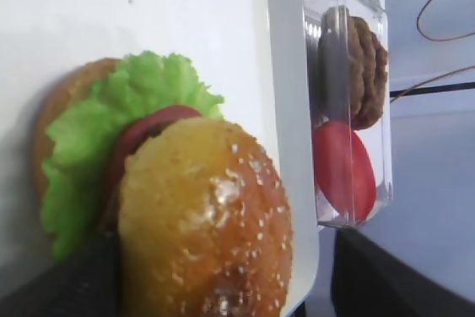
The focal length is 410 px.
Question: How far is the red slice at pixel <151, 126> in front of your fingers, counting only the gripper's forward direction? (Unit: mm) Return JSON.
Answer: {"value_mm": 36}

Question: What's the left-right separation from the fingertips to the red slice at pixel <151, 126>? (Unit: mm) Return JSON. Count right as positive.
Answer: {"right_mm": -25}

